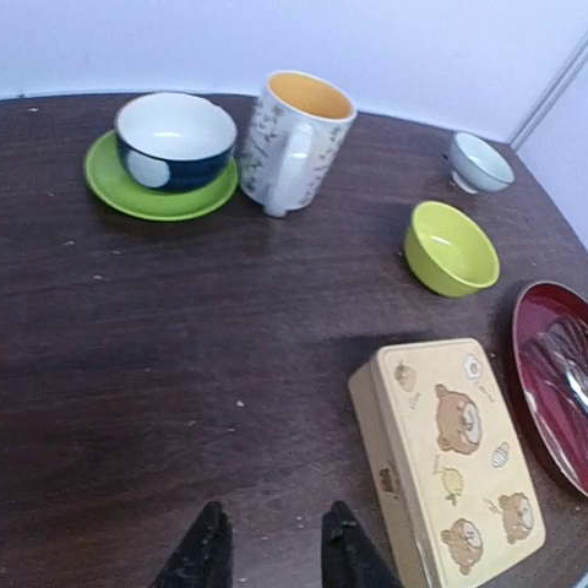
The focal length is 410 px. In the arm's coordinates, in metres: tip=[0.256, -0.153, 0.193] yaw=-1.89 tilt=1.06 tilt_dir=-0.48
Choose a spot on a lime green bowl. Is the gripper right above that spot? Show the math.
Lime green bowl: pixel (442, 268)
Spot straight below the gripper: (201, 541)
Offset right in the picture ≈ 0.197 m
Offset up in the picture ≈ 0.232 m
Picture right, in the arm's axes = (cos(yaw), sin(yaw)) = (cos(-1.89), sin(-1.89)) = (-0.314, -0.949)
Picture up, in the arm's axes = (-sin(yaw), cos(yaw)) = (0.949, -0.314)
Move = offset right · picture right + offset up · picture up = 0.197 · (-0.314, -0.949) + 0.232 · (0.949, -0.314) = (0.158, -0.260) m
New position = tip + move = (0.256, -0.153) + (0.158, -0.260) = (0.414, -0.413) m
Length of the move = √(0.158² + (-0.260)²) = 0.304 m
Lined up (within 0.02 m)? 0.304 ≥ 0.02, so no
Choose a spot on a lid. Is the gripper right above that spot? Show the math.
Lid: pixel (473, 489)
Spot straight below the gripper: (201, 541)
Offset right in the picture ≈ 0.185 m
Offset up in the picture ≈ 0.030 m
Picture right, in the arm's axes = (cos(yaw), sin(yaw)) = (cos(-1.89), sin(-1.89)) = (-0.314, -0.949)
Picture up, in the arm's axes = (-sin(yaw), cos(yaw)) = (0.949, -0.314)
Move = offset right · picture right + offset up · picture up = 0.185 · (-0.314, -0.949) + 0.030 · (0.949, -0.314) = (-0.030, -0.185) m
New position = tip + move = (0.256, -0.153) + (-0.030, -0.185) = (0.226, -0.338) m
Length of the move = √((-0.030)² + (-0.185)²) = 0.187 m
Lined up (within 0.02 m)? 0.187 ≥ 0.02, so no
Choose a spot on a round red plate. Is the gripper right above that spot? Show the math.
Round red plate: pixel (576, 452)
Spot straight below the gripper: (201, 541)
Offset right in the picture ≈ 0.404 m
Offset up in the picture ≈ 0.065 m
Picture right, in the arm's axes = (cos(yaw), sin(yaw)) = (cos(-1.89), sin(-1.89)) = (-0.314, -0.949)
Picture up, in the arm's axes = (-sin(yaw), cos(yaw)) = (0.949, -0.314)
Move = offset right · picture right + offset up · picture up = 0.404 · (-0.314, -0.949) + 0.065 · (0.949, -0.314) = (-0.065, -0.404) m
New position = tip + move = (0.256, -0.153) + (-0.065, -0.404) = (0.191, -0.557) m
Length of the move = √((-0.065)² + (-0.404)²) = 0.409 m
Lined up (within 0.02 m)? 0.409 ≥ 0.02, so no
